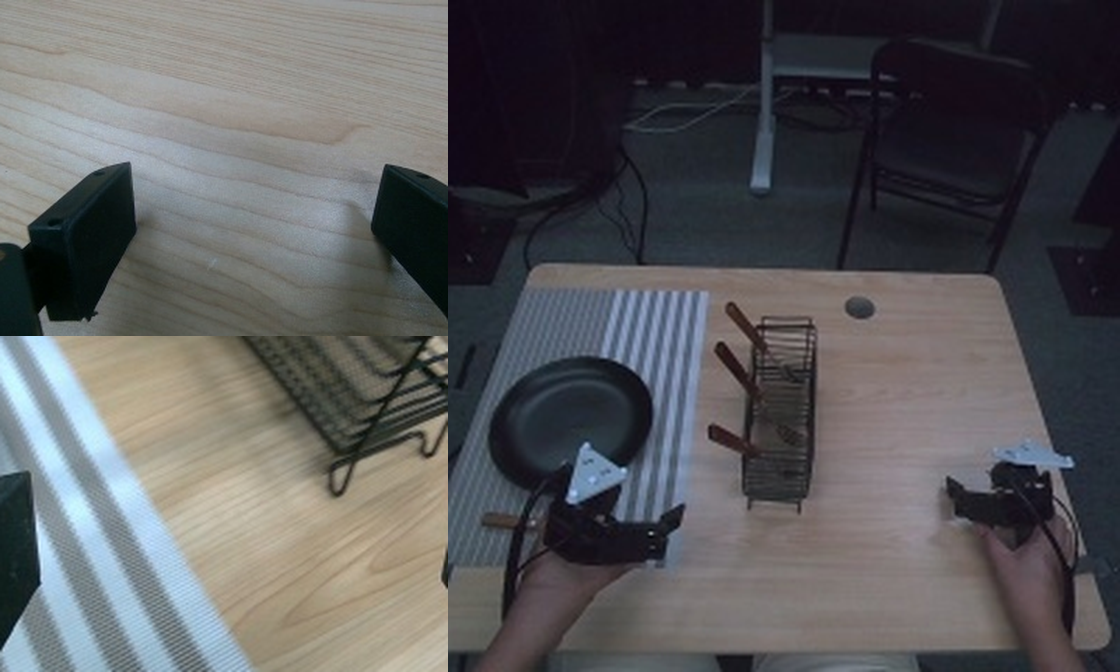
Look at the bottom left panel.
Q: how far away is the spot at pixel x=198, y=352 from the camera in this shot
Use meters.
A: 0.284 meters, roughly.
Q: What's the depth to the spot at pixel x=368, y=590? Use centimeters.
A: Its depth is about 22.3 centimeters.
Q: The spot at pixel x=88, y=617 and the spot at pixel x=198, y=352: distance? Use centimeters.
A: My estimate is 16.6 centimeters.
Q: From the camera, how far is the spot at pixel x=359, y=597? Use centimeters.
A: That's 22.1 centimeters.
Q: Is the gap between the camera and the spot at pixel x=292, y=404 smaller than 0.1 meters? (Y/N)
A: N
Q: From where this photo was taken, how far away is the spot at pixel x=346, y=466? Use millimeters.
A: It's 256 millimeters away.
